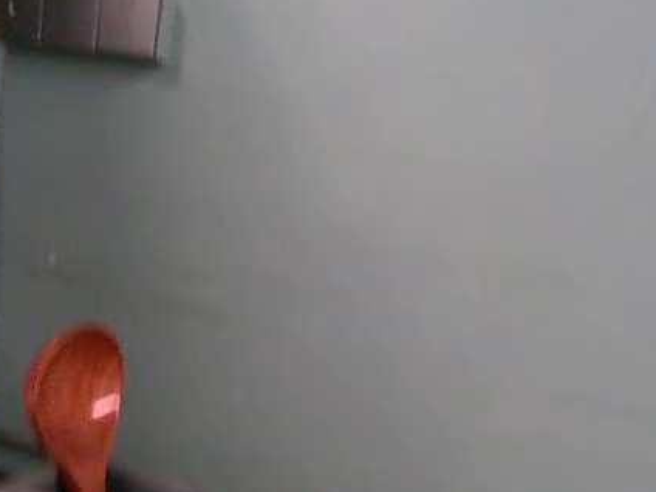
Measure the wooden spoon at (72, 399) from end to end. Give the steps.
Real size ≈ 7.4 cm
Edge pixels: (62, 479), (83, 324)
Size in the image = sqrt((83 - 62)^2 + (479 - 324)^2) = 156 px
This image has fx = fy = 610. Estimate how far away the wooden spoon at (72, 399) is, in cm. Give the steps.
Distance = focal length * real size / size in the image = 610 * 7.4 / 156 = 28.9 cm
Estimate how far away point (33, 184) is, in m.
0.915
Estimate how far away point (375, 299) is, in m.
0.810
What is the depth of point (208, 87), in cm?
83.0
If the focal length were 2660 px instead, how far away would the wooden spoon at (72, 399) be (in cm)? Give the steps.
Distance = focal length * real size / size in the image = 2660 * 7.4 / 156 = 126.2 cm
